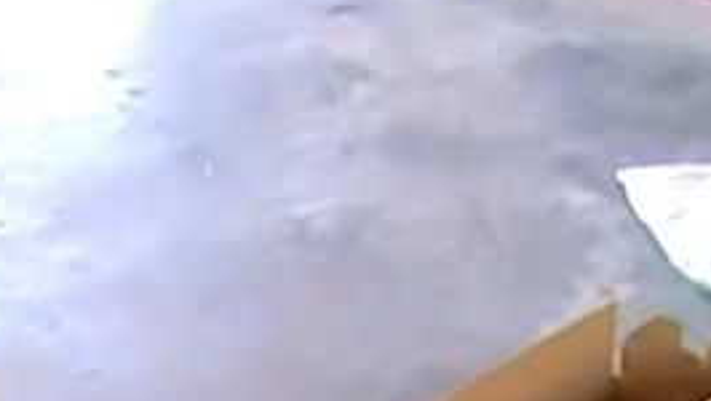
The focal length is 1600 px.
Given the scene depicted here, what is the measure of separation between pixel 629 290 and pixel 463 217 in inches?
6.53

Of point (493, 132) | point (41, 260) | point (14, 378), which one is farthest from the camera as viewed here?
point (493, 132)

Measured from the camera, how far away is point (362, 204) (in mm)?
1439

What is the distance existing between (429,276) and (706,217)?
26.0cm

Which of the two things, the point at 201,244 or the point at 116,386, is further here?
the point at 201,244

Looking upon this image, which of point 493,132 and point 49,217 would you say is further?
point 493,132

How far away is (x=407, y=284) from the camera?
1321mm

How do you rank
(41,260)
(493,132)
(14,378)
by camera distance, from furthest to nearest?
(493,132) → (41,260) → (14,378)

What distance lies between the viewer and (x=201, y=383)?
118.2 centimetres

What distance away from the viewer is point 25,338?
1242 millimetres

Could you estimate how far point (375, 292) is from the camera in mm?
1304

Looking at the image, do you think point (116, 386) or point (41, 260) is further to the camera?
point (41, 260)

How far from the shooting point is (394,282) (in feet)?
4.349

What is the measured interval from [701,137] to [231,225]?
1.795 ft

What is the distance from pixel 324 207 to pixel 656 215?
0.970 ft

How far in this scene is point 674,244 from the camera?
4.575 ft

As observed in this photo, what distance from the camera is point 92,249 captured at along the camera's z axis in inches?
52.74

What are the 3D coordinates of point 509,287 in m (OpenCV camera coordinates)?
(0.129, 0.073, 1.347)

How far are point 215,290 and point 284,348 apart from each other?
85mm

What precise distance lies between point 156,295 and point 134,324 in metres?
0.034

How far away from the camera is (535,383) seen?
0.904 metres

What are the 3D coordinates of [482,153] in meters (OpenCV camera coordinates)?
(0.124, -0.045, 1.576)

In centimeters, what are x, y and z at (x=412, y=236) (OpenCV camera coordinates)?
(5.0, 3.1, 138.7)
